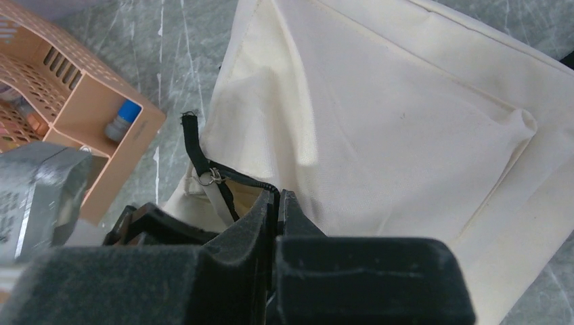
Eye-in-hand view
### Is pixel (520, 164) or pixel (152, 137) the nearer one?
The closer one is pixel (520, 164).

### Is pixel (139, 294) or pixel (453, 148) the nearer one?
The closer one is pixel (139, 294).

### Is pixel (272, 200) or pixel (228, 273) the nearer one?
The closer one is pixel (228, 273).

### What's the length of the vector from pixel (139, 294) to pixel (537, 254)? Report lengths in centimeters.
About 32.6 centimetres.

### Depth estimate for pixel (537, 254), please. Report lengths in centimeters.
Pixel (537, 254) sits about 25.3 centimetres away.

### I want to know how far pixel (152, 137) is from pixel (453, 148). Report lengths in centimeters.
approx 38.0 centimetres

